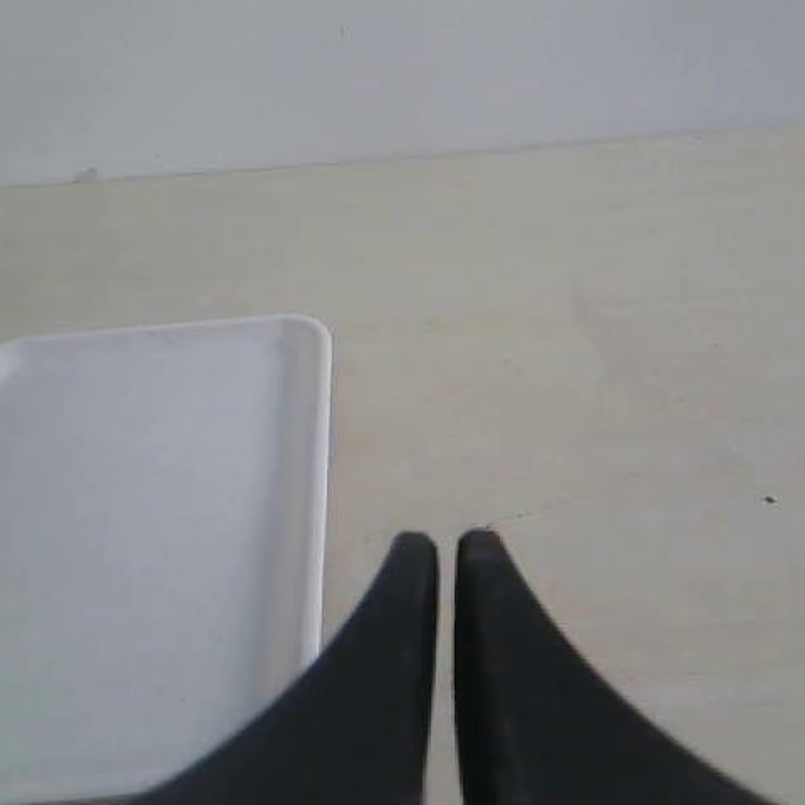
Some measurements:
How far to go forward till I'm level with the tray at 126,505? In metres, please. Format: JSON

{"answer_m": 0.217}

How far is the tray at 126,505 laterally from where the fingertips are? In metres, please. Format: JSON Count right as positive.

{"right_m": -0.140}

